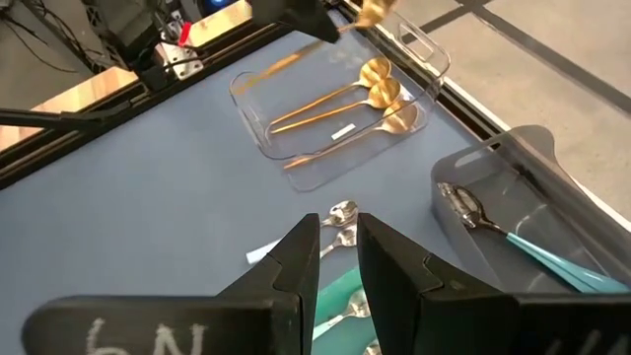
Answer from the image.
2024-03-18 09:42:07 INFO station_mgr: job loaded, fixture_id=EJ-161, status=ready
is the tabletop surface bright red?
No, the tabletop is a blue-grey colour.
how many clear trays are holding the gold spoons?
There is one clear tray holding the gold spoons.
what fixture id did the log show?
EJ-161
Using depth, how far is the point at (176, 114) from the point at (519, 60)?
162.9 centimetres.
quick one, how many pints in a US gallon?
8 pints
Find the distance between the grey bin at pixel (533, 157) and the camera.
35.9 centimetres.
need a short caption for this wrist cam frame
Robot workspace with spoons sorted into trays
